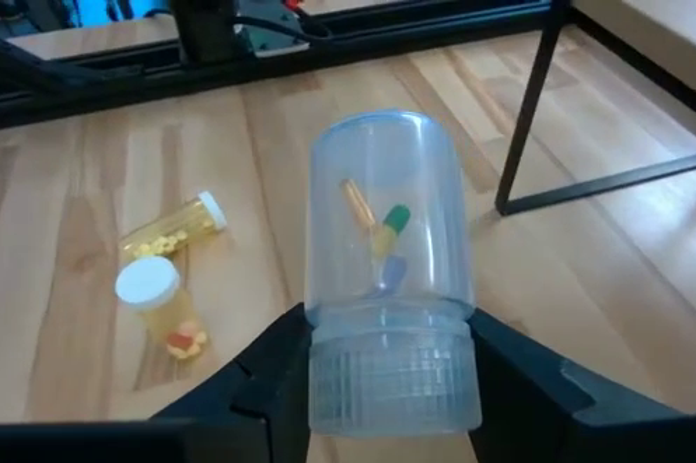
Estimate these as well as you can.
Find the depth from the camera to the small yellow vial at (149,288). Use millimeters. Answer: 202mm
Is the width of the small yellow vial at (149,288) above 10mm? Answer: Yes
